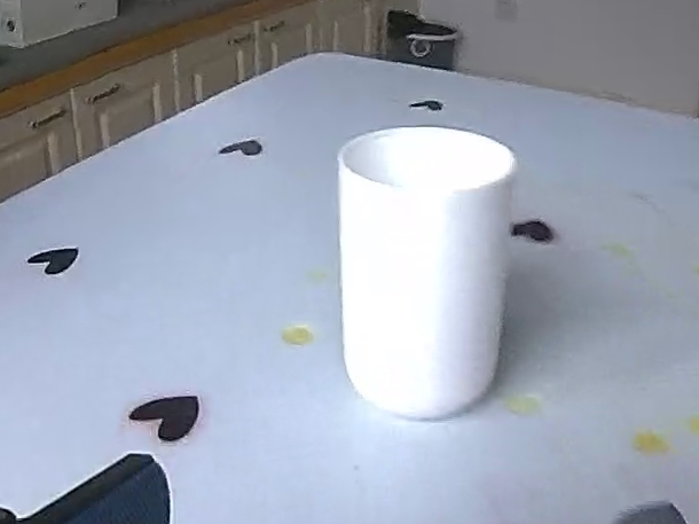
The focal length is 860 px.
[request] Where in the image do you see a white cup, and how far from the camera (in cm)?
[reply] (425, 271), 29 cm
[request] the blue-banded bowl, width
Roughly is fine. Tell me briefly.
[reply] I don't see the blue-banded bowl anywhere in the frame.
